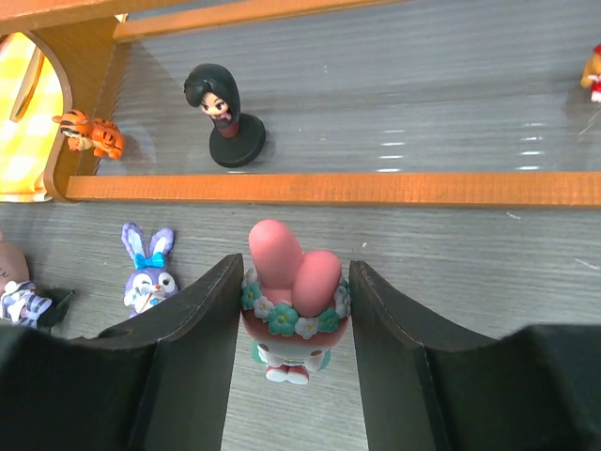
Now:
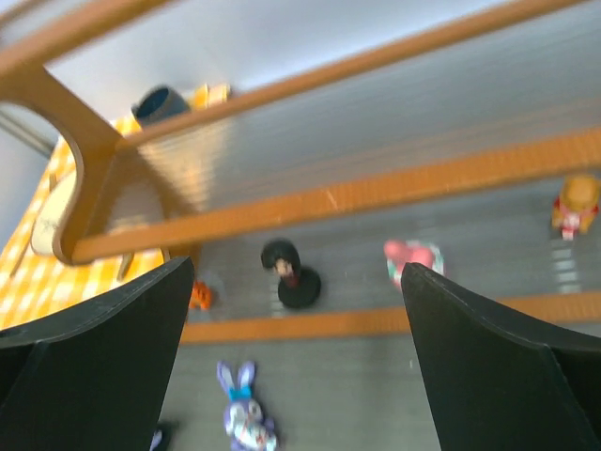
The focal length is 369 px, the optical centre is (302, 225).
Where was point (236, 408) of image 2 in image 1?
[141, 279]
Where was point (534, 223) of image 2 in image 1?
[555, 82]
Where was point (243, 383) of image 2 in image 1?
[157, 252]
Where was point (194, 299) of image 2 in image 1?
[100, 144]
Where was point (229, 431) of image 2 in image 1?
[128, 303]
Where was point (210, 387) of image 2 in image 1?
[119, 254]
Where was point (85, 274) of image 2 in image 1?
out of view
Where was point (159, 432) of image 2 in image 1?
[47, 299]
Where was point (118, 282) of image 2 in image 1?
[12, 122]
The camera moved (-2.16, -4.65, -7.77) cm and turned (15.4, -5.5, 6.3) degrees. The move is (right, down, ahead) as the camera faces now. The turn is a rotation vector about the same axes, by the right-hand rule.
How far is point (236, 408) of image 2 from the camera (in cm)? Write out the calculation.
Match in image 1: (141, 279)
Lens distortion: small
Without the rotation = (141, 279) rotated by (-15.4, 5.5, -6.3) degrees = (183, 400)
Shift in x = 183 − 236 = -53 px
Pixels from centre = 183 − 302 = -119 px
Depth = (focal length × move right − pixels from centre × move ahead) ÷ shift = (369 × (-2.16) − (-119) × (-7.77)) ÷ (-53) = (-797.04 − 924.63) ÷ (-53) = -1721.67 ÷ (-53) = 32.5 cm
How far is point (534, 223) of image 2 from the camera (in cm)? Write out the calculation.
Match in image 1: (555, 82)
Lens distortion: small
Without the rotation = (555, 82) rotated by (-15.4, 5.5, -6.3) degrees = (576, 154)
Shift in y = 154 − 223 = -69 px
Pixels from centre = 154 − 225 = -71 px
Depth = (focal length × move down − pixels from centre × move ahead) ÷ shift = (369 × (-4.65) − (-71) × (-7.77)) ÷ (-69) = (-1715.85 − 551.67) ÷ (-69) = -2267.52 ÷ (-69) = 32.9 cm
